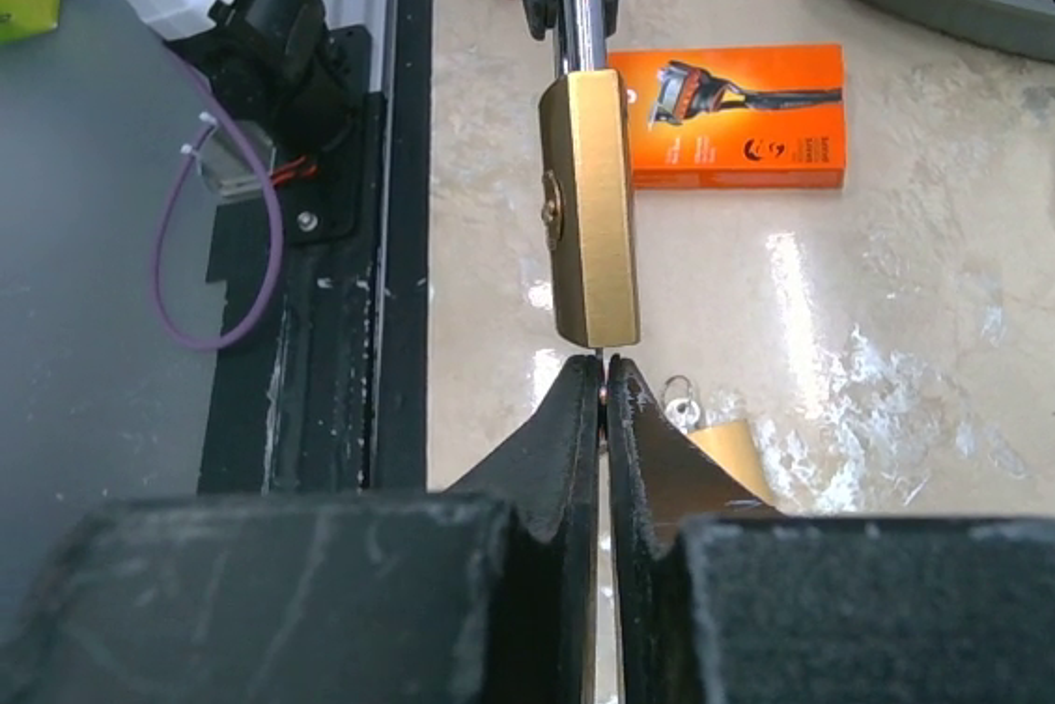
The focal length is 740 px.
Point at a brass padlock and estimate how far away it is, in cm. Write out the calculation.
Location: (583, 105)
Endpoints: (578, 71), (595, 347)
Span in the image = √((595 − 578)² + (347 − 71)²) = 277 px
Real span ≈ 4.5 cm
Distance = focal length × real span ÷ span in the image = 740 × 4.5 ÷ 277 = 12.0 cm
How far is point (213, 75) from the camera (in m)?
0.449
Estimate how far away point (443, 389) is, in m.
0.467
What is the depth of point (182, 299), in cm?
52.6
